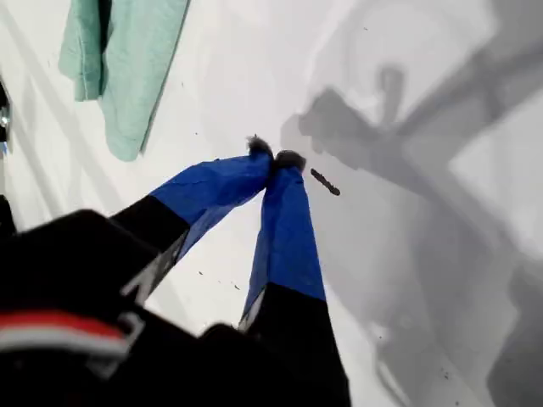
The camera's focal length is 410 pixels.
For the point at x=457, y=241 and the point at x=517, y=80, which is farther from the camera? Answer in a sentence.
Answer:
The point at x=457, y=241 is farther.
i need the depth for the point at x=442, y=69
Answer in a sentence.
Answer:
The point at x=442, y=69 sits about 0.111m away.
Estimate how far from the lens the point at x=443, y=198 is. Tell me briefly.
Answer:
About 0.121m.
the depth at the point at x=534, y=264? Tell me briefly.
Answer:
0.108m, roughly.
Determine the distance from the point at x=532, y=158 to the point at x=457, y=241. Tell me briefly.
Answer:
approx 0.031m
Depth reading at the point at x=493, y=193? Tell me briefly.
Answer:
Approximately 0.110m.
